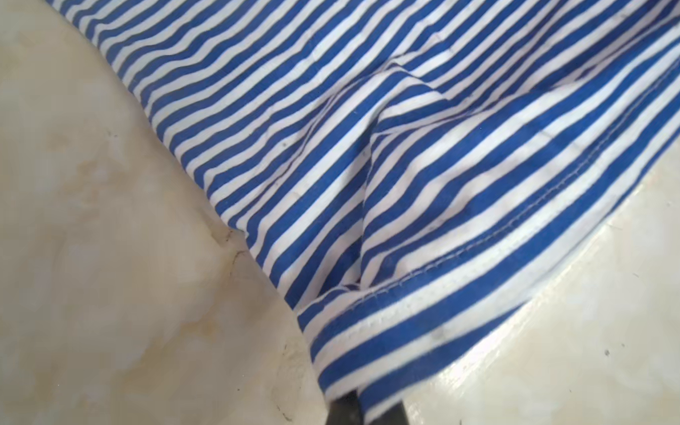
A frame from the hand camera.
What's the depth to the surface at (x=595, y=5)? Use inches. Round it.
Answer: 5 inches
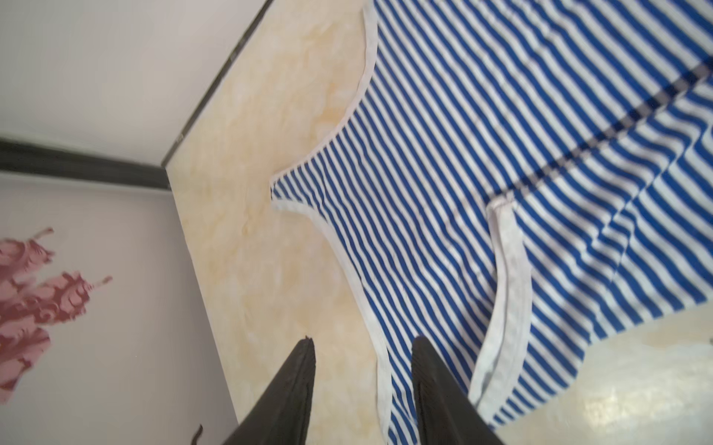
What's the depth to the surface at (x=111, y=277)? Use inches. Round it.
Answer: 14 inches
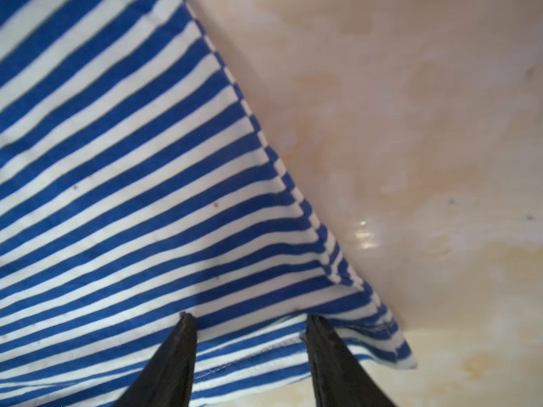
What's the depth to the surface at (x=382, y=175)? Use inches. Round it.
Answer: 3 inches
